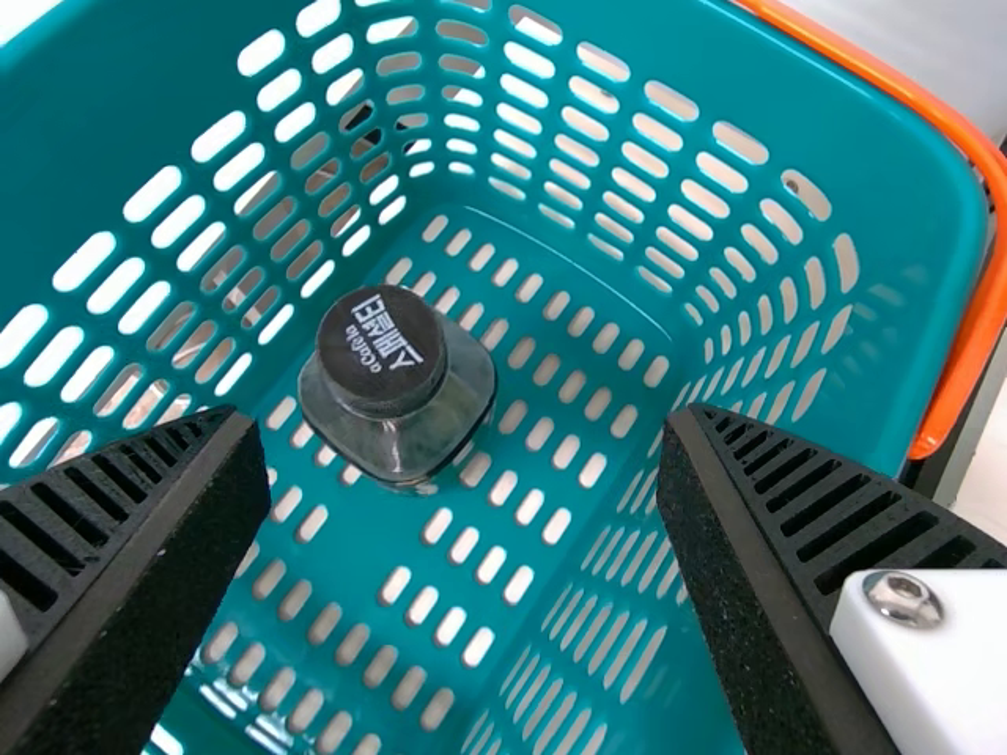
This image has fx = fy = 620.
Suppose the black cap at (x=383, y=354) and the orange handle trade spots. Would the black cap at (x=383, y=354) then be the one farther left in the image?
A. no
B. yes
A

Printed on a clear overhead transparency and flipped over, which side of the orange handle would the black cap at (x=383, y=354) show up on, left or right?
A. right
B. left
A

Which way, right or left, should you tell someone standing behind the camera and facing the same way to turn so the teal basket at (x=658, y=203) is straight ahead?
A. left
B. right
B

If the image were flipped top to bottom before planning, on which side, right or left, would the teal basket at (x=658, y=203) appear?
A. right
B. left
A

